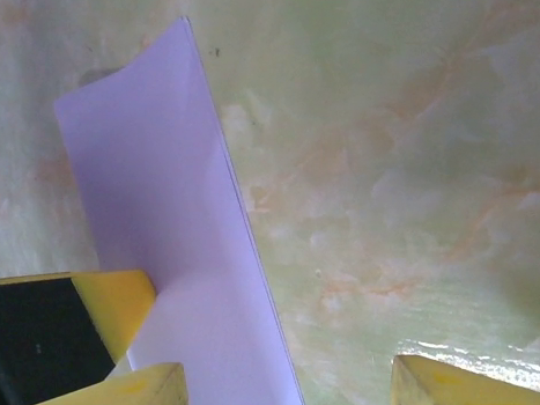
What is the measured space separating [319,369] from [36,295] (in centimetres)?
10.0

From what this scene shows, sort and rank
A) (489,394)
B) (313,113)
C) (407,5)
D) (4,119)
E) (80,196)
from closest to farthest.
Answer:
1. (489,394)
2. (407,5)
3. (313,113)
4. (80,196)
5. (4,119)

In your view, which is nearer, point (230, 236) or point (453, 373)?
point (453, 373)

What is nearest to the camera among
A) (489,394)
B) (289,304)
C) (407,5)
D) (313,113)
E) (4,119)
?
(489,394)

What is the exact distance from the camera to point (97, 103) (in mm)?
216

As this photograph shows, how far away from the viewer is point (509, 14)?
0.089 metres

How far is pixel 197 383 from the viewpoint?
20.6 cm

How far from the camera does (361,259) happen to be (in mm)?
128

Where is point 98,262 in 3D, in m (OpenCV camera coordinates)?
(-0.096, 0.034, 0.255)

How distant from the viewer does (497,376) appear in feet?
0.350

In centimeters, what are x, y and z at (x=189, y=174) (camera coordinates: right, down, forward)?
(-3.2, -1.1, 17.7)

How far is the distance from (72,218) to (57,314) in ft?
0.402

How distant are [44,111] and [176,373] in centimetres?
22.5

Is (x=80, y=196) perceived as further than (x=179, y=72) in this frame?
Yes

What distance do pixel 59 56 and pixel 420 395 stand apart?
0.234 metres

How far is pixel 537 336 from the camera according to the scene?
0.323 feet

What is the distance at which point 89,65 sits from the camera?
8.38 inches

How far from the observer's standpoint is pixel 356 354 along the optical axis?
137 millimetres

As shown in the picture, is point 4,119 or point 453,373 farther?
point 4,119

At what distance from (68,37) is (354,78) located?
0.548 feet

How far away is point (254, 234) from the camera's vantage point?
15.7 cm

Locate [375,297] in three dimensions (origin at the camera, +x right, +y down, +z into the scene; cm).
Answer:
(3.0, 2.7, 12.7)

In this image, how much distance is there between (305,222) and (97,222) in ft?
0.487
